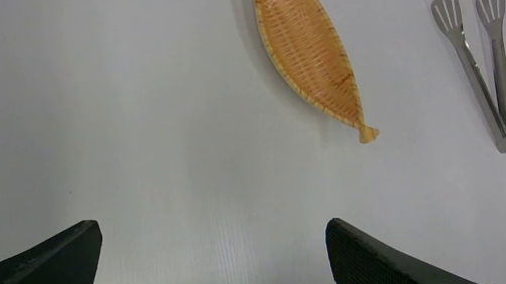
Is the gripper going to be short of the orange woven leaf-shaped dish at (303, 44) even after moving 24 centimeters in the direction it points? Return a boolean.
true

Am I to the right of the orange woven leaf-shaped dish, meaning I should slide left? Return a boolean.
false

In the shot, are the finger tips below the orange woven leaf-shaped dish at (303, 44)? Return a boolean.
true

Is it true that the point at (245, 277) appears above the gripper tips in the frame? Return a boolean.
false

